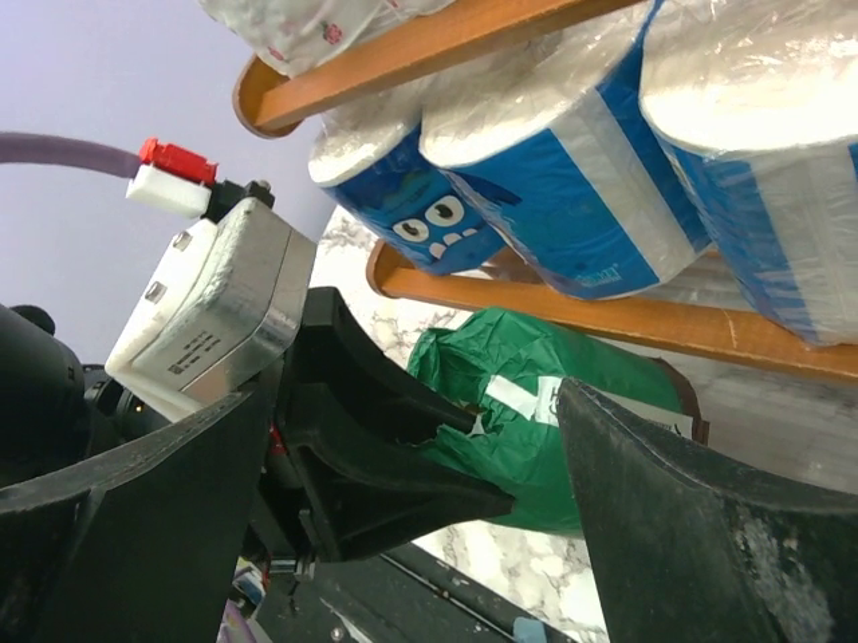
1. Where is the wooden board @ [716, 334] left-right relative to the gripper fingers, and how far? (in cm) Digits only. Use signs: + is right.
11.8
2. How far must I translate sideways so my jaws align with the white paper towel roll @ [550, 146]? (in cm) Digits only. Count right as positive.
4.7
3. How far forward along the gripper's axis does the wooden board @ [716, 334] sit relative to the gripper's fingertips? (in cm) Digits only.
4.8
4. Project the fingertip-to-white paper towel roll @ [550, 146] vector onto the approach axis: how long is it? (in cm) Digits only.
8.1
